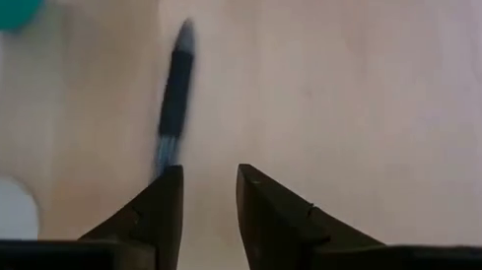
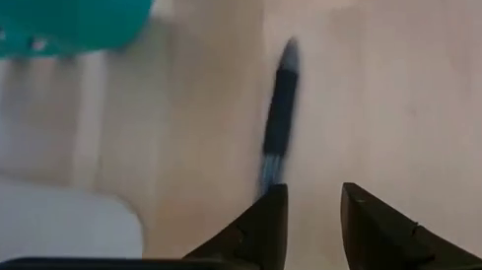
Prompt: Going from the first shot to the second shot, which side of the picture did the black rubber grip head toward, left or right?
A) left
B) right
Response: B)

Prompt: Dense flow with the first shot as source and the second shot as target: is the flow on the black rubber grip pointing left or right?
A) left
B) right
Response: B)

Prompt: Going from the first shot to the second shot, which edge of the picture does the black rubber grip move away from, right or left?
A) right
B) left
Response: B)

